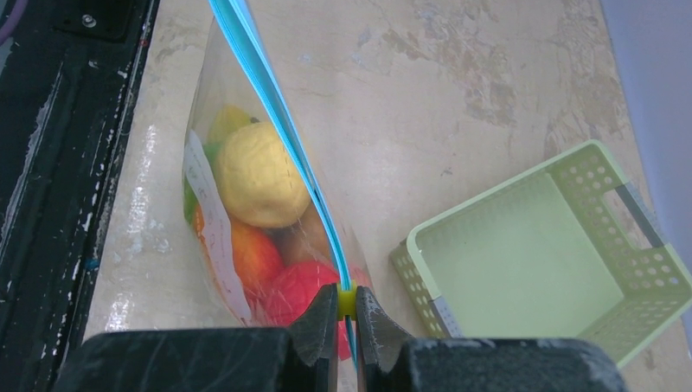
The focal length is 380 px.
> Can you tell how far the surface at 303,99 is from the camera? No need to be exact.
46 cm
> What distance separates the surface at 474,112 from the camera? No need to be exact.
52 cm
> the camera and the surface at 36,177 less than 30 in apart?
Yes
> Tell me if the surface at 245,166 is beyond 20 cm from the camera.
Yes
